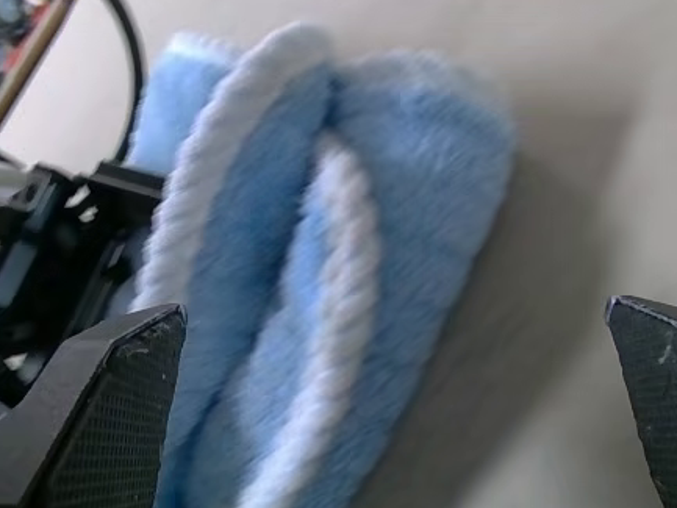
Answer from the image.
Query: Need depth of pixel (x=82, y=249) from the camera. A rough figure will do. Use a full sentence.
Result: In this image, the depth of pixel (x=82, y=249) is roughly 7 in.
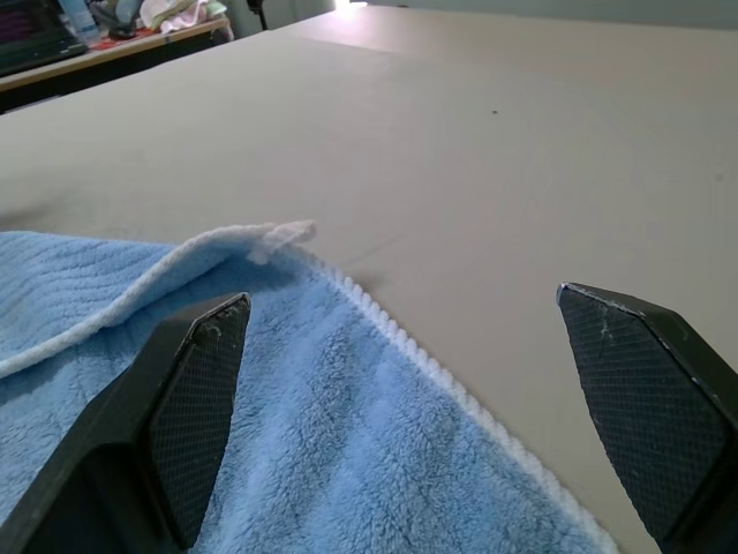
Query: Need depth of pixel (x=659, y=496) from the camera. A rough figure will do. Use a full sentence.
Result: In this image, the depth of pixel (x=659, y=496) is roughly 3 in.
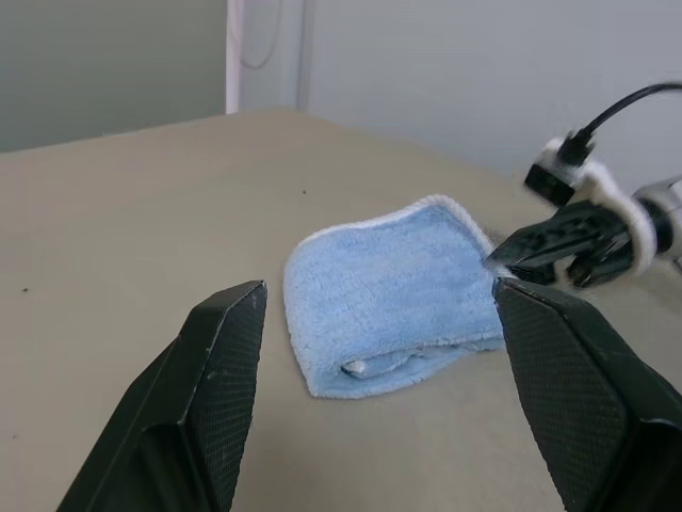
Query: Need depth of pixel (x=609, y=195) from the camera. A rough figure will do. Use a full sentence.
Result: In this image, the depth of pixel (x=609, y=195) is roughly 11 in.
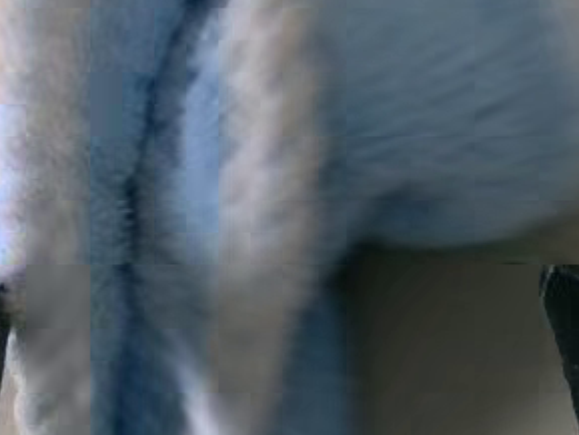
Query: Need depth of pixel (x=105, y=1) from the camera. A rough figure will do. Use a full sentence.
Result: In this image, the depth of pixel (x=105, y=1) is roughly 4 in.
